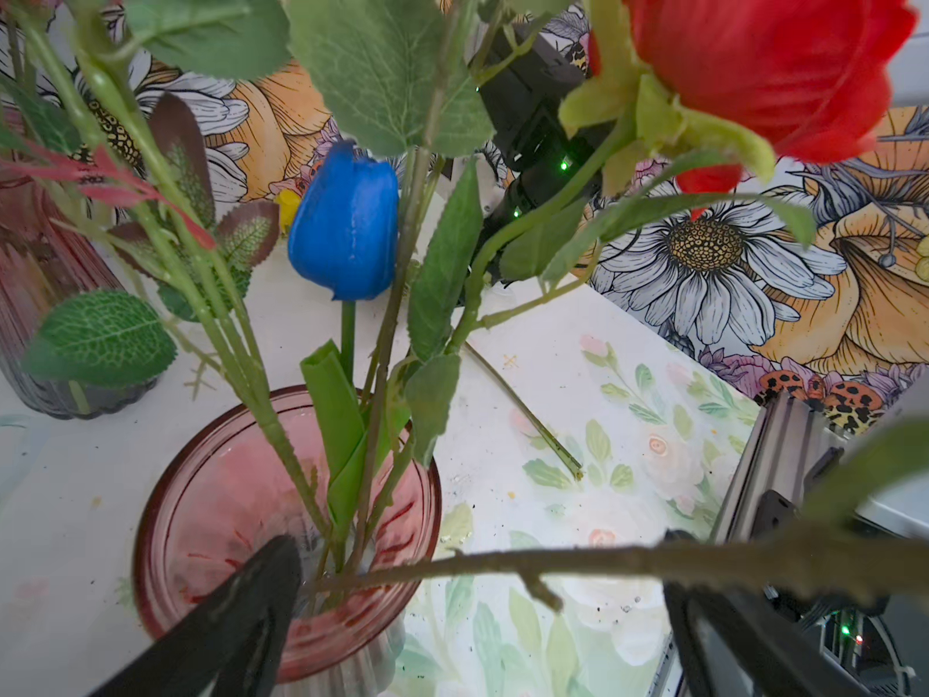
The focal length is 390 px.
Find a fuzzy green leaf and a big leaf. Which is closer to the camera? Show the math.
Fuzzy green leaf: pixel (431, 388), depth ≈ 12.0 cm
Big leaf: pixel (365, 45), depth ≈ 9.9 cm
Comparison: 9.9 < 12.0
Closer to the camera: big leaf
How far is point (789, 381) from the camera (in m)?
0.602
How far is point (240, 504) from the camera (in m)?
0.155
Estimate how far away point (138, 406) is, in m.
0.366
